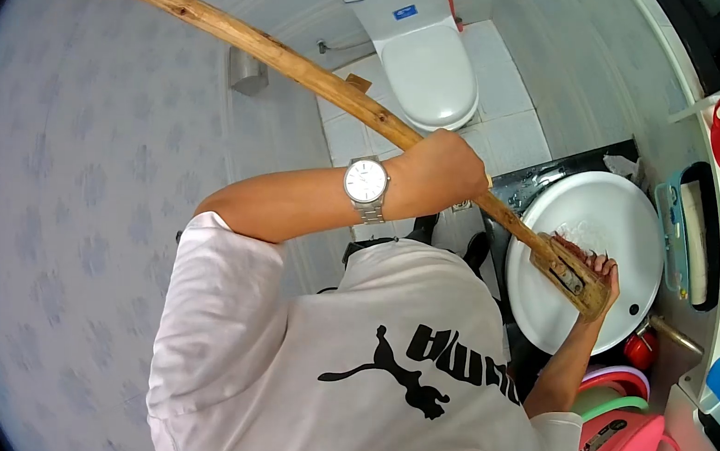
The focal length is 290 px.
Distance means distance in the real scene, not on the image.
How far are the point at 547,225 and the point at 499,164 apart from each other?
0.780 metres

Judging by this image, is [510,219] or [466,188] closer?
[466,188]

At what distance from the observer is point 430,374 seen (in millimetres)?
234

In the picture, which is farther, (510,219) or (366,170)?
(510,219)

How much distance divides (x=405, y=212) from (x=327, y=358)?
0.501 feet

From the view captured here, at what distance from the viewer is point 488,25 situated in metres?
1.181

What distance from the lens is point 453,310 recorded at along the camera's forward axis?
0.350m

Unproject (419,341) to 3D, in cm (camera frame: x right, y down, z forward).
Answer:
(5.9, 11.9, 27.1)

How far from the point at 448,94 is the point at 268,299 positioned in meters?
1.034

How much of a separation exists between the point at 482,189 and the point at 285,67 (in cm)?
23.3

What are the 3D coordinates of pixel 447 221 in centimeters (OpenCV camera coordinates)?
(44.7, -1.9, 141.0)

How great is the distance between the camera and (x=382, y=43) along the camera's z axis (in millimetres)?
997

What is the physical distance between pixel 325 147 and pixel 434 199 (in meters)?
1.351

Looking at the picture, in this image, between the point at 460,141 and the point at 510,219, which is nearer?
the point at 460,141

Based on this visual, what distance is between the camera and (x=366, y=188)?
0.253 metres

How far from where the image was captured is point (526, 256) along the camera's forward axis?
1.911 ft

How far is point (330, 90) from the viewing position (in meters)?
0.240

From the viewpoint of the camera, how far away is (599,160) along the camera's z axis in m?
0.507

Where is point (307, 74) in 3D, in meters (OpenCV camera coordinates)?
(-0.050, -0.136, 0.230)

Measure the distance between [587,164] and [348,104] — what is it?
0.631m

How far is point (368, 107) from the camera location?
0.840 ft
